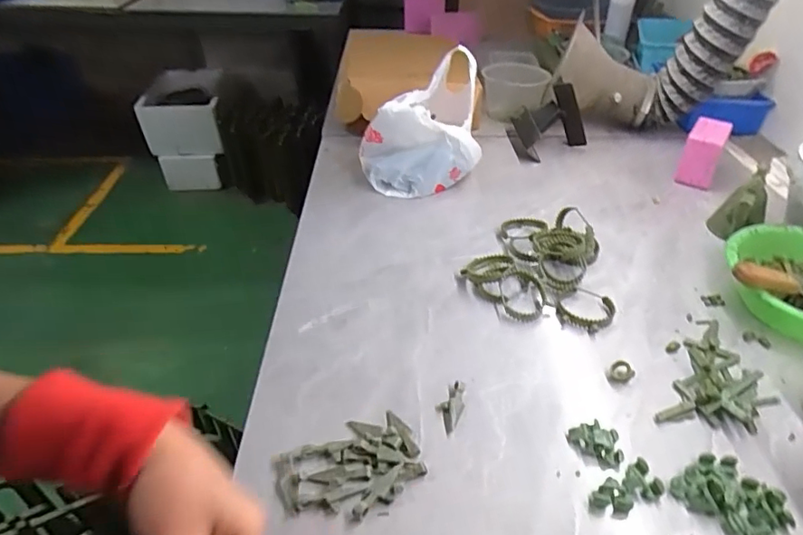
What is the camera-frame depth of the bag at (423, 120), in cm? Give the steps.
Edge pixels: (452, 48), (452, 187)
Actual size parallel to the image plane ≈ 22.7 cm
Size in the image = 187 - 48 = 139 px
Focal length ≈ 520 px
Depth = focal length · actual size / size in the image = 520 · 22.7 / 139 = 84.9 cm
